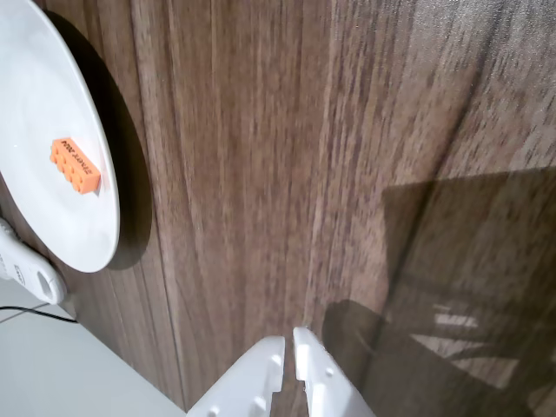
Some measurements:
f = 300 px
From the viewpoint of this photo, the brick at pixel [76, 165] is 20.2 cm away.
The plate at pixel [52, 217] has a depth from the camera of 27.6 cm.
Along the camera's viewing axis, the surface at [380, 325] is 12.7 cm out.
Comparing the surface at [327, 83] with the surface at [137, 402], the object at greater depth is the surface at [137, 402].
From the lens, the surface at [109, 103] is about 18.9 cm away.
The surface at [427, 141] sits 9.4 cm from the camera.
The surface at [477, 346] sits 10.6 cm from the camera.
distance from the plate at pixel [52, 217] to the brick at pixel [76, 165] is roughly 10.4 cm
